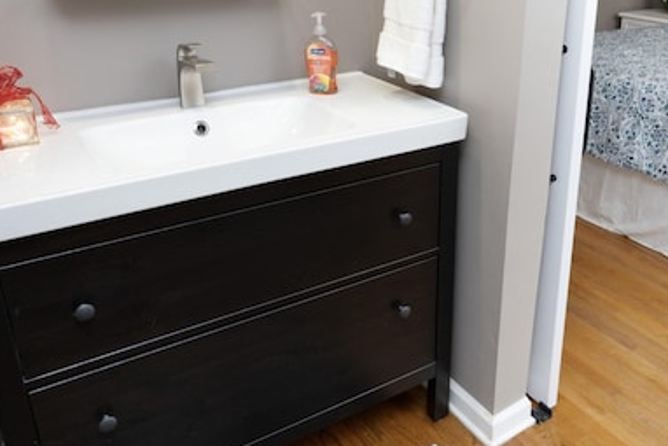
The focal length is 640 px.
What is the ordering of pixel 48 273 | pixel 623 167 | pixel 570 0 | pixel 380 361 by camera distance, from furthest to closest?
pixel 623 167 → pixel 380 361 → pixel 570 0 → pixel 48 273

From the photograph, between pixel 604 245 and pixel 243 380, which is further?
pixel 604 245

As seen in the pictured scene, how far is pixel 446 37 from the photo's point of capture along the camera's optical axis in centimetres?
147

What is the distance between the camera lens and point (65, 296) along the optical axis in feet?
3.85

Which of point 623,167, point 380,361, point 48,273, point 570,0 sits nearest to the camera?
point 48,273

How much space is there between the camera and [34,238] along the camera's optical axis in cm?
111

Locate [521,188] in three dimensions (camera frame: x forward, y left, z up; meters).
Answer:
(1.44, -0.44, 0.08)

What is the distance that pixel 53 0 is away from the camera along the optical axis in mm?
1407

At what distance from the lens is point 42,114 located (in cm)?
144

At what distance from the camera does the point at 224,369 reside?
1.40 metres

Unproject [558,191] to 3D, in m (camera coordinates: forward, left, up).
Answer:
(1.55, -0.56, 0.08)

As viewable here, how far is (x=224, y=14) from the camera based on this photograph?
1.58 meters

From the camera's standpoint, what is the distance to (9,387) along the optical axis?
1195mm

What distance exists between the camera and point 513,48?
4.24 feet

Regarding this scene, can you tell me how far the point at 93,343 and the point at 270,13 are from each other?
2.92 feet

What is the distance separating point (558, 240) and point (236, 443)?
90cm

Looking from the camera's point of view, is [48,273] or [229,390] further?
[229,390]

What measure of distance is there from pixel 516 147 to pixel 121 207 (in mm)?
815

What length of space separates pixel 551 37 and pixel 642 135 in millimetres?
1385

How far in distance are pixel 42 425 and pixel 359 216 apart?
707 millimetres

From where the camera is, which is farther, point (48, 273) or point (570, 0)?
point (570, 0)

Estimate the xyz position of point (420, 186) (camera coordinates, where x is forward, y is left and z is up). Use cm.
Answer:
(146, -20, 9)

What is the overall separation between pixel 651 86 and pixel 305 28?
1.54m
